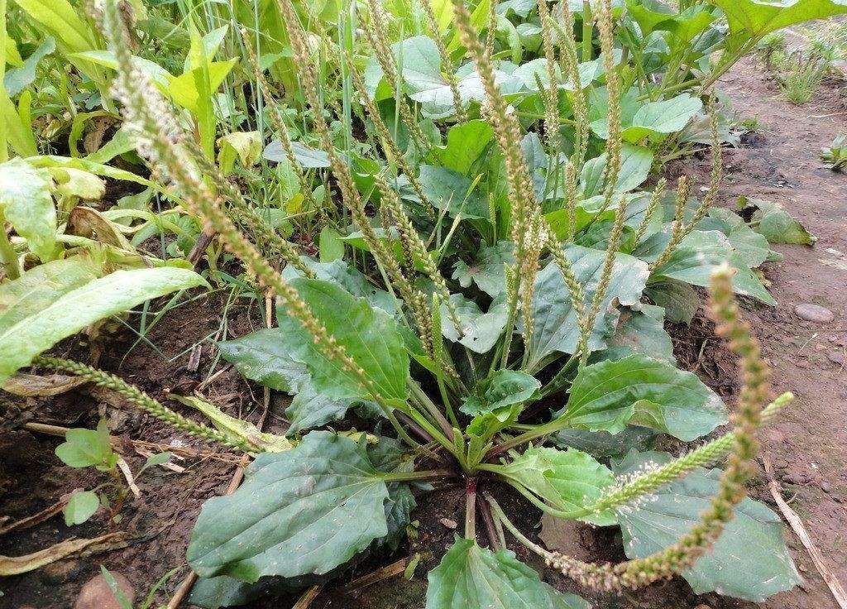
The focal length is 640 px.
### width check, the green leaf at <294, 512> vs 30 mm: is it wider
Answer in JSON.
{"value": true}

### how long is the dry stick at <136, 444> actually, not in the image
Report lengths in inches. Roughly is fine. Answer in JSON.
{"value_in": 5}

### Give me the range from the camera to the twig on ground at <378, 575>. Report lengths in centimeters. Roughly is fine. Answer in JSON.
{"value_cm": 36}

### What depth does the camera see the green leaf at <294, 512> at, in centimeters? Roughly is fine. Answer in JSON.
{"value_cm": 33}

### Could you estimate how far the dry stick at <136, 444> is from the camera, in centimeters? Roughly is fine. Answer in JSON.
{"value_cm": 40}

